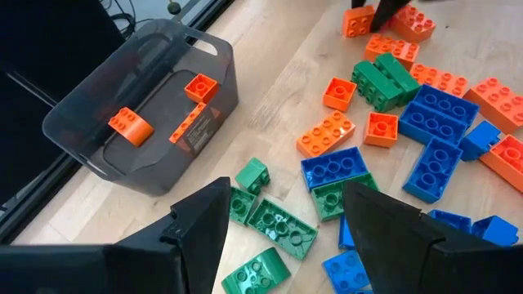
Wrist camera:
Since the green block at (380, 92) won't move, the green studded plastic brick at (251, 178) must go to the right in the image to meet it.
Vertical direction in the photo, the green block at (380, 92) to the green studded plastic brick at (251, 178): down.
